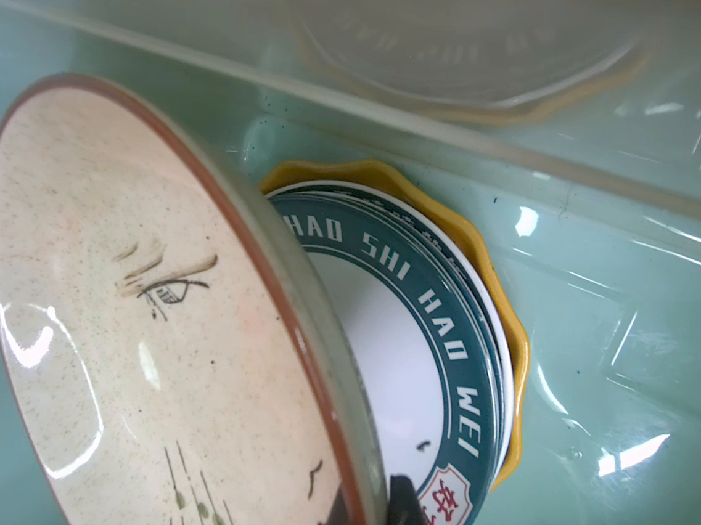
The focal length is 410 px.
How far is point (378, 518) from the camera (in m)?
0.071
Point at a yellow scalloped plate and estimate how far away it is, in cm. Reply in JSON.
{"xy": [373, 174], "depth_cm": 19.0}
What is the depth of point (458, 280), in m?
0.170
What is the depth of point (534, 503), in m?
0.212
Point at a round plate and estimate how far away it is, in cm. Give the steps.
Position in the image: (414, 328)
Endpoints: (352, 201), (481, 503)
Size in the image = √((481 - 352)² + (503 - 201)²) = 328 px
Actual size ≈ 13.3 cm
Distance from the camera = focal length · actual size / size in the image = 410 · 13.3 / 328 = 16.6 cm
